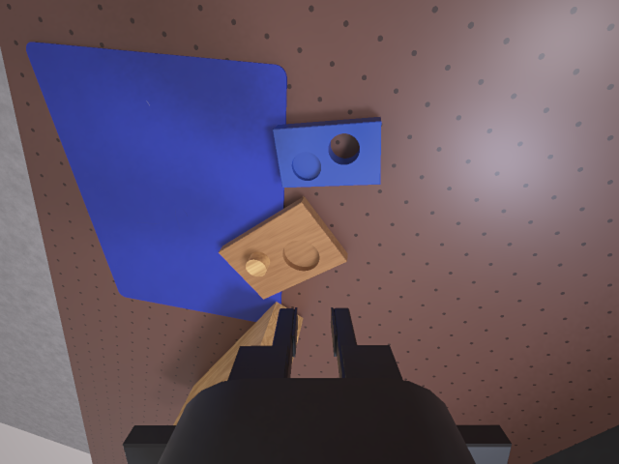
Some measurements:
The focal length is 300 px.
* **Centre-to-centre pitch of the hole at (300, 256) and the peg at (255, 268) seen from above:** 42mm
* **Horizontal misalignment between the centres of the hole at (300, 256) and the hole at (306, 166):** 88mm
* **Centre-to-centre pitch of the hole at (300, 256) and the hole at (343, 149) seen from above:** 107mm
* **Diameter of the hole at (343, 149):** 23mm
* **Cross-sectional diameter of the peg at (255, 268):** 20mm
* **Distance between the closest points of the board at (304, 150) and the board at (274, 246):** 15mm
